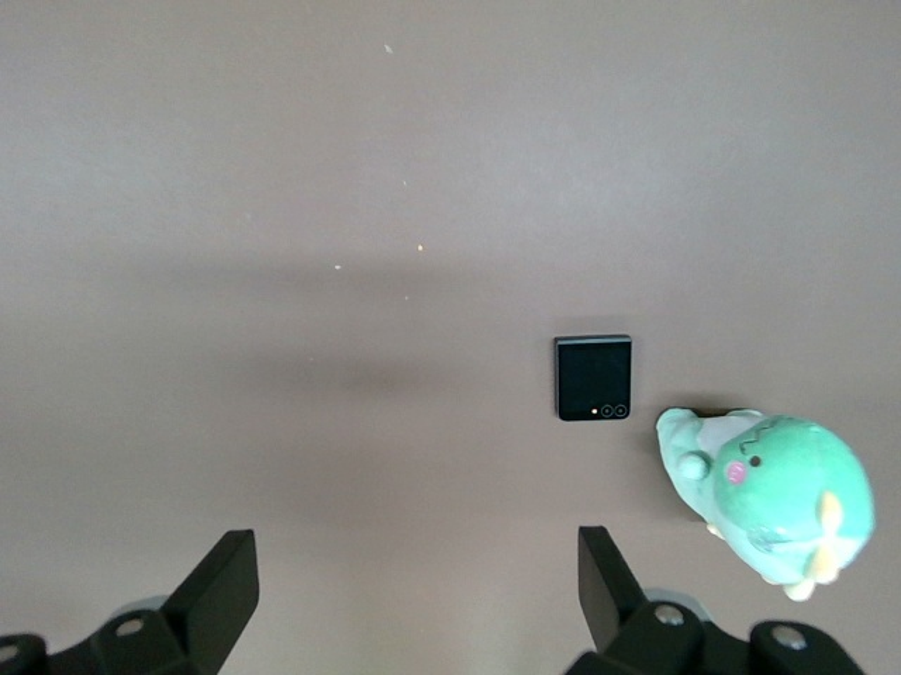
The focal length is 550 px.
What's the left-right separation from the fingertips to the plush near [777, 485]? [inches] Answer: 9.5 inches to the right.
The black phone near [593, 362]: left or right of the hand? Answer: Right.
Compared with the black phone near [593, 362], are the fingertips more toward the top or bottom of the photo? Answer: Bottom.
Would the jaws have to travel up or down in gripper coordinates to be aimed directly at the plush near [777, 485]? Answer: Down.
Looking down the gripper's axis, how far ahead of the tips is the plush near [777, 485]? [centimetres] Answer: Approx. 20.7 centimetres.
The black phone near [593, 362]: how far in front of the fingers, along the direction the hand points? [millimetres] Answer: Approx. 361 millimetres.
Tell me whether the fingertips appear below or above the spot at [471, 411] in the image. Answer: Below.
